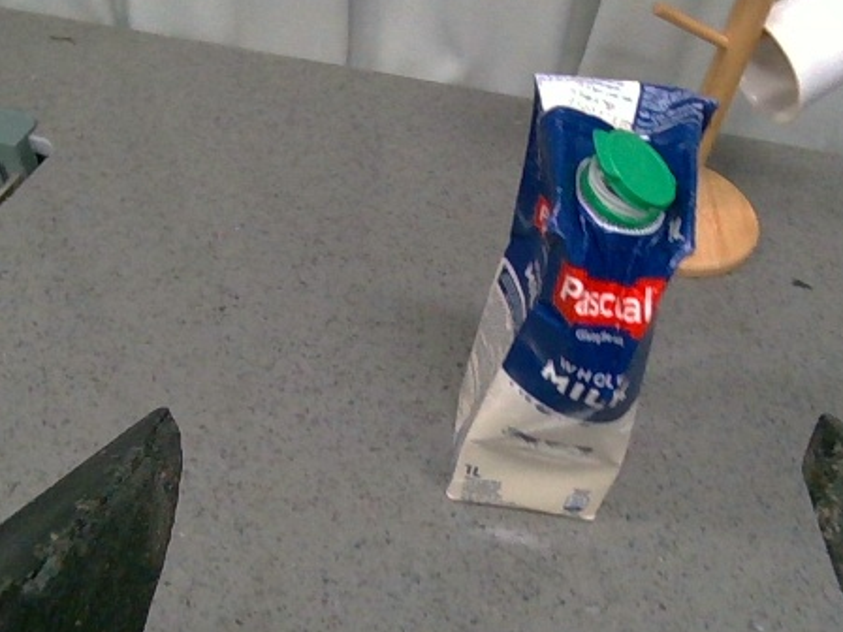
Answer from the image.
1. Is the milk at x=580, y=313 still farther away than 60mm along the line the tool tip is pointing?
A: No
B: Yes
B
2. Could you work out how far sideways the hand has to go to line up with the milk at x=580, y=313?
A: 43mm left
B: 43mm right
B
